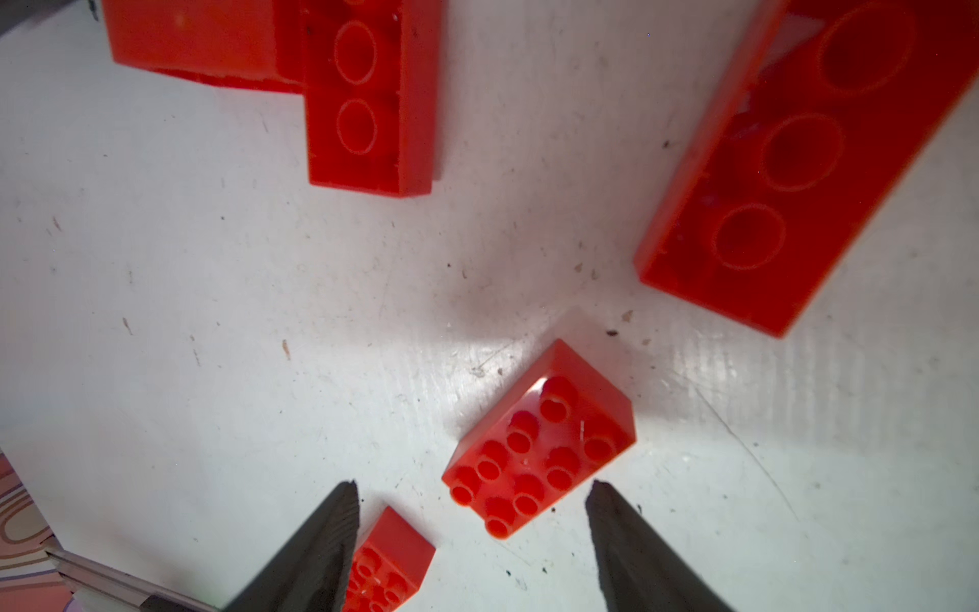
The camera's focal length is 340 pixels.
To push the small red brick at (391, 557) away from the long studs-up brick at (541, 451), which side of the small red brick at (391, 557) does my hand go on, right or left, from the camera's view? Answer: Right.
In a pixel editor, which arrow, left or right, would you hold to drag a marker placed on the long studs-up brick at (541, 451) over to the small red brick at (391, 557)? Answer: Left.
